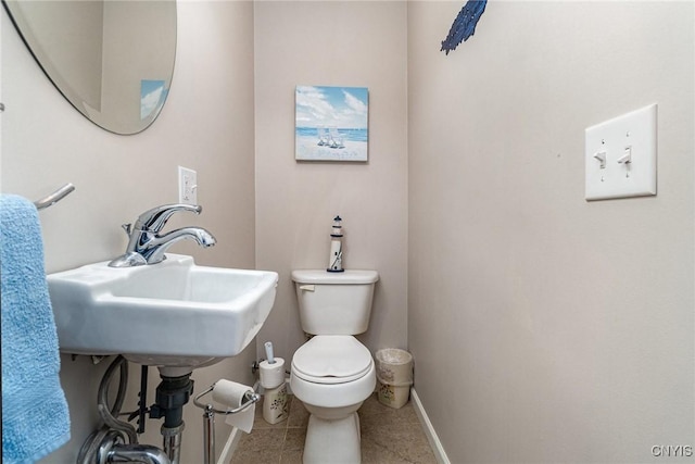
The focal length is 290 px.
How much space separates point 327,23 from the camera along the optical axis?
165 cm

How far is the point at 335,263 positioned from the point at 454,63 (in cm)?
105

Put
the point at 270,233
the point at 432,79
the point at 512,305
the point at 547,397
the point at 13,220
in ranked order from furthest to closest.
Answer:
the point at 270,233 → the point at 432,79 → the point at 512,305 → the point at 547,397 → the point at 13,220

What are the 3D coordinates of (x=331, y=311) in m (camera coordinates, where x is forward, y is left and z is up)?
(1.49, 0.08, -0.40)

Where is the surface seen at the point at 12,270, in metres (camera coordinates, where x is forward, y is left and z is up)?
(0.35, 0.39, -0.04)

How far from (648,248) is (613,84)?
271 millimetres

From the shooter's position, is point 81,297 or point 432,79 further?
point 432,79

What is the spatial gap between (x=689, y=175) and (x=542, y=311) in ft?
1.19

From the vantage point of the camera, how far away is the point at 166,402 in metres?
0.63

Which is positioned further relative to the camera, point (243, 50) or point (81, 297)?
point (243, 50)

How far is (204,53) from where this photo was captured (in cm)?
106

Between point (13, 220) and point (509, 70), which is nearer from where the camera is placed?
point (13, 220)

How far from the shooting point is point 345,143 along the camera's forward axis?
1.65 meters

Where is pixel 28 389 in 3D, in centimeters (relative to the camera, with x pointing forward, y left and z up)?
(35, 37, -18)

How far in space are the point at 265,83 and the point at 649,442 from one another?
6.24 ft

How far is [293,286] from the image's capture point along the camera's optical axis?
5.49 feet

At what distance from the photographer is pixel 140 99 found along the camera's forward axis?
2.37ft

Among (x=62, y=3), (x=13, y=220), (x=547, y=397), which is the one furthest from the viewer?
(x=547, y=397)

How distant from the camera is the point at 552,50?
62 centimetres

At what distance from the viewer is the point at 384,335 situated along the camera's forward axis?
170 centimetres

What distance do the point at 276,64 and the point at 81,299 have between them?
1594 millimetres

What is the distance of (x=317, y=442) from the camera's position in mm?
1156

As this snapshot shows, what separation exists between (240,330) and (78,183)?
43 cm
